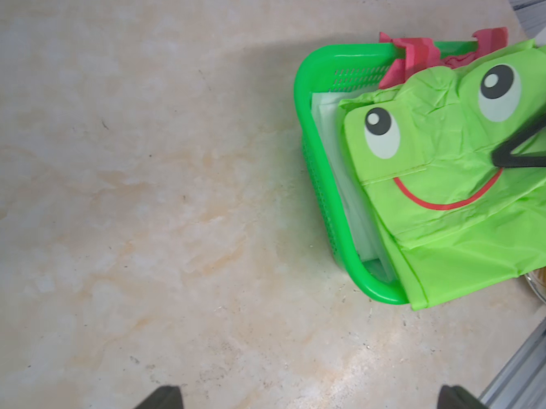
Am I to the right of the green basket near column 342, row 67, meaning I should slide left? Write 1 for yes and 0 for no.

0

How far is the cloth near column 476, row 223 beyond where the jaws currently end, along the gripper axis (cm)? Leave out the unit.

19.6

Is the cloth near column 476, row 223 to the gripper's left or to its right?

right

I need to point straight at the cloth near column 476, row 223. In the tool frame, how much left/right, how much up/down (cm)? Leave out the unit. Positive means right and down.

(18.2, 2.9)

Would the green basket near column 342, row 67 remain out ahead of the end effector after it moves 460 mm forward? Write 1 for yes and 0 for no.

0

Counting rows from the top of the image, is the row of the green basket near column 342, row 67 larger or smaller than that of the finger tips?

smaller

